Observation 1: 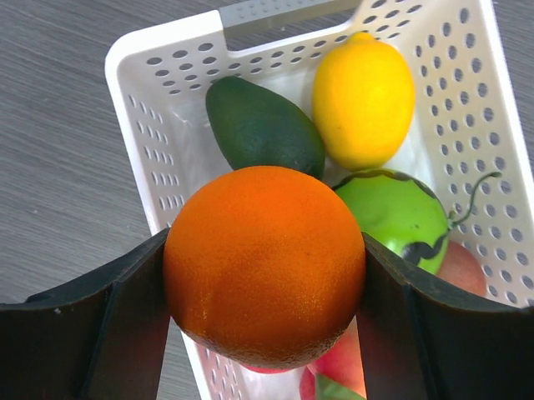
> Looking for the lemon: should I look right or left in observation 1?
Right.
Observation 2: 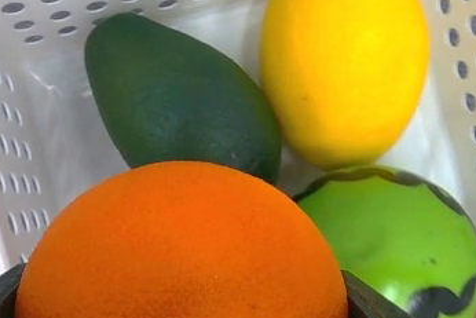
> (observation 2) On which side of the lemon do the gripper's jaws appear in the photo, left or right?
Left.
